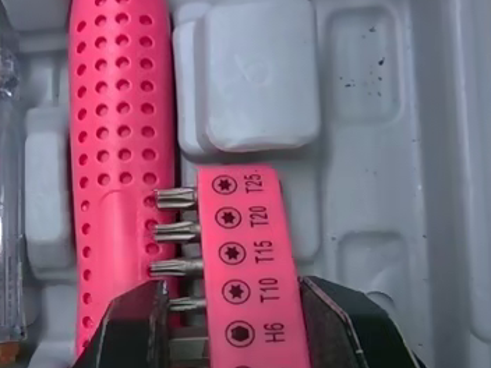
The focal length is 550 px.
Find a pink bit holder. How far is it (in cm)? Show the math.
Pixel: (255, 289)
Edges: (205, 298), (298, 291)
Size in the image = sqrt((298 - 205)^2 + (298 - 291)^2) = 93 px
Real size ≈ 1.7 cm
Distance from the camera = focal length * real size / size in the image = 550 * 1.7 / 93 = 10.1 cm
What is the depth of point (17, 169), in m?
0.121
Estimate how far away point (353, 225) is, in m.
0.112
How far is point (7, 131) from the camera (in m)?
0.121
